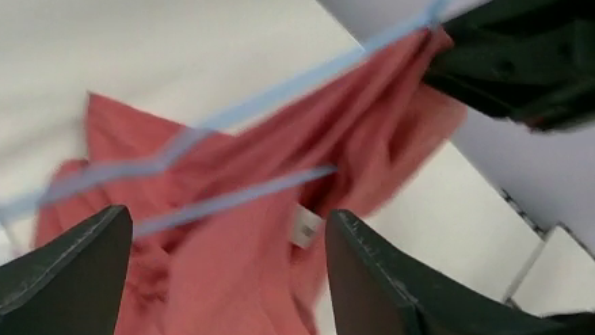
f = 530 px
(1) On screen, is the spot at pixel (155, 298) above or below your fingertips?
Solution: In the image, the spot at pixel (155, 298) is below the fingertips.
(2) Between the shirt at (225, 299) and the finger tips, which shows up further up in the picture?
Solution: The finger tips are further up in the picture.
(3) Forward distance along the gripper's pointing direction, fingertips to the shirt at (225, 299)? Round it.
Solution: The shirt at (225, 299) is 7 cm ahead.
